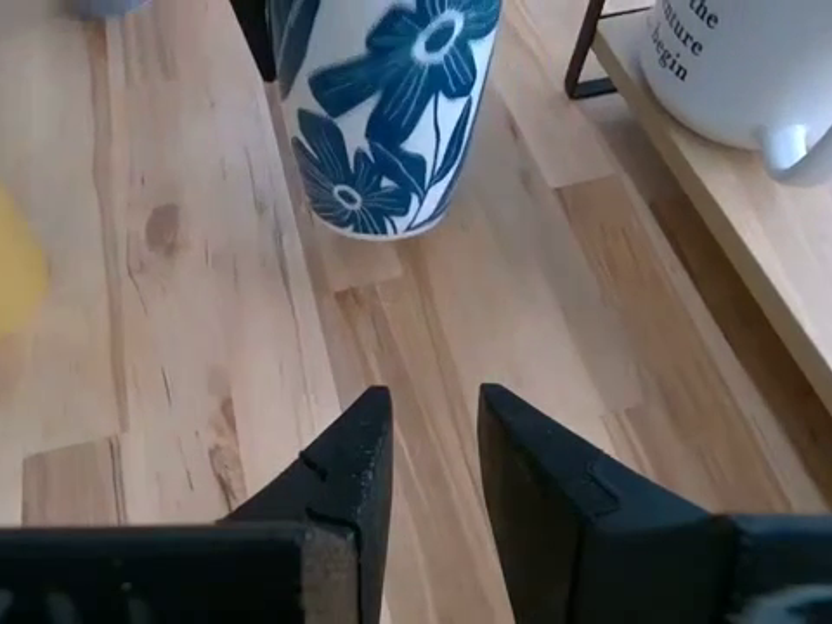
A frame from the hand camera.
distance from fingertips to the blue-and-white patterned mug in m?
0.117
